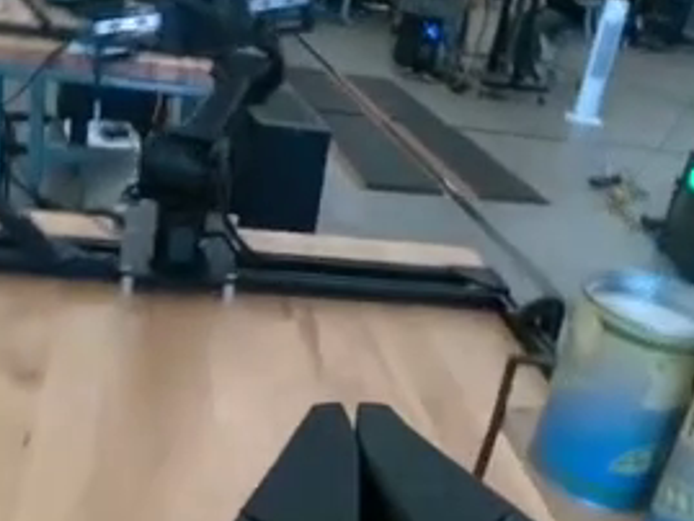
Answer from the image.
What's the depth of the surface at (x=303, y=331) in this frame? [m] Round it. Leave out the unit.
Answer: 0.9
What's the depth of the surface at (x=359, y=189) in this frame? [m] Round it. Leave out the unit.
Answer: 3.9
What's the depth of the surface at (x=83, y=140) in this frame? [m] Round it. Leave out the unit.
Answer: 3.0
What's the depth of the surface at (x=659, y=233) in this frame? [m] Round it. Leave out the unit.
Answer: 4.3
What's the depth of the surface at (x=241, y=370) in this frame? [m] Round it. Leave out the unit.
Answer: 0.8
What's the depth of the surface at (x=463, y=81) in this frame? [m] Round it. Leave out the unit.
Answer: 6.0
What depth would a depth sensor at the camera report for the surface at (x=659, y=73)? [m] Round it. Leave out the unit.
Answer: 6.0
